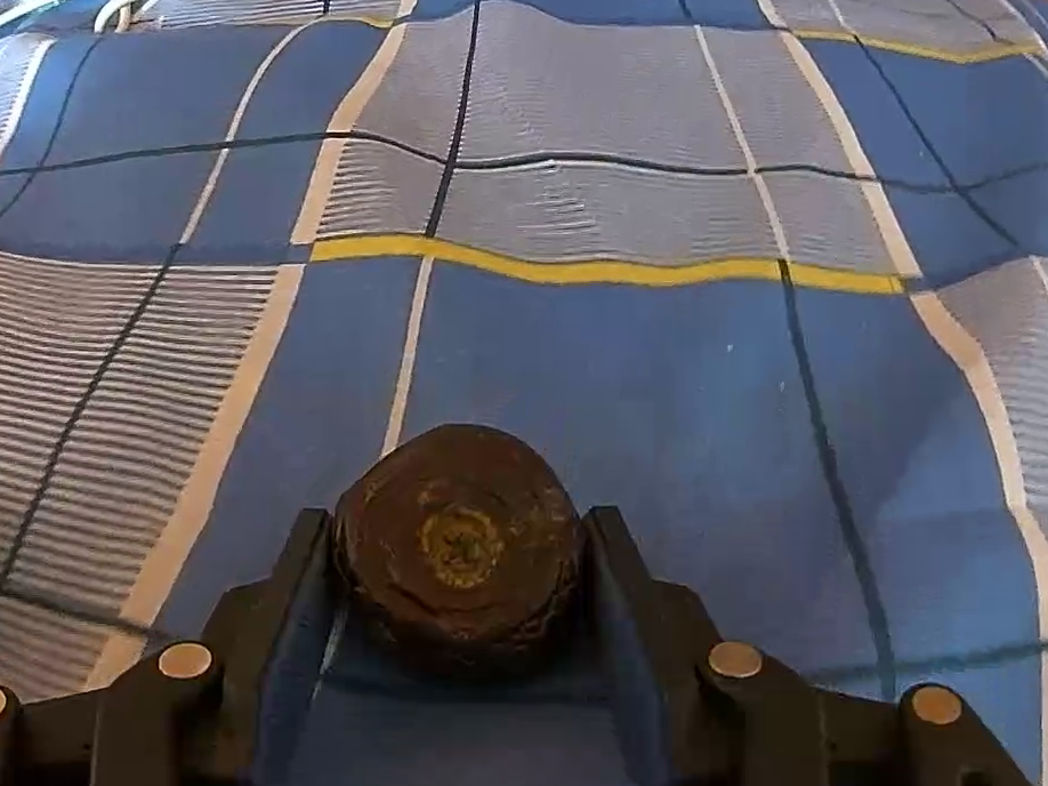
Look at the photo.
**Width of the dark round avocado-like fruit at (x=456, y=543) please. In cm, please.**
3.6 centimetres

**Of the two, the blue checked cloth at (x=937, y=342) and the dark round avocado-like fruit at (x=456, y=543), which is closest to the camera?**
the dark round avocado-like fruit

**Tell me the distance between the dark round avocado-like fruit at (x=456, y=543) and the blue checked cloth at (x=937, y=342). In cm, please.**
12.8 centimetres

